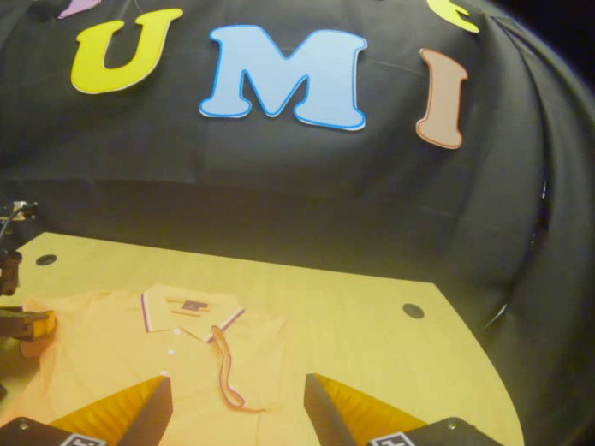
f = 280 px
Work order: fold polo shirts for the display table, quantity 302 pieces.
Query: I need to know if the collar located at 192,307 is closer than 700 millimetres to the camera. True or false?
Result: True.
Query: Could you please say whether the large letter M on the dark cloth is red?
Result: No, the letter M is blue.
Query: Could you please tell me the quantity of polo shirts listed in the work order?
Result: 302 pieces
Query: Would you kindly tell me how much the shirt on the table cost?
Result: I'm sorry, but the photo can't tell me what the shirt cost.
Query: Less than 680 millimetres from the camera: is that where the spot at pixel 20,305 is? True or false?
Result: True.
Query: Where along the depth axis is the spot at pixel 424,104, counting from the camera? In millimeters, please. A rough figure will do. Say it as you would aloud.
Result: Five hundred fifty millimetres.
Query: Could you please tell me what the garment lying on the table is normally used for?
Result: Wearing on the upper body
